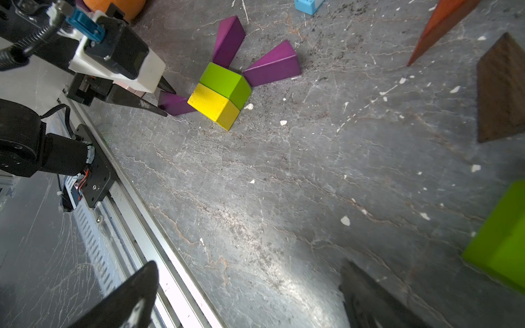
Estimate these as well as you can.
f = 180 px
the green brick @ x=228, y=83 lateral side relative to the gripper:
left
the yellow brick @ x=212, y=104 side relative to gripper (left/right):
left
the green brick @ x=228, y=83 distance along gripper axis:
17.3 centimetres
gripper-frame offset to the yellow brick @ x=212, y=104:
5.1 centimetres to the left, 4.9 centimetres up, 16.6 centimetres forward
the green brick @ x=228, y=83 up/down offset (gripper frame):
7.0 centimetres up
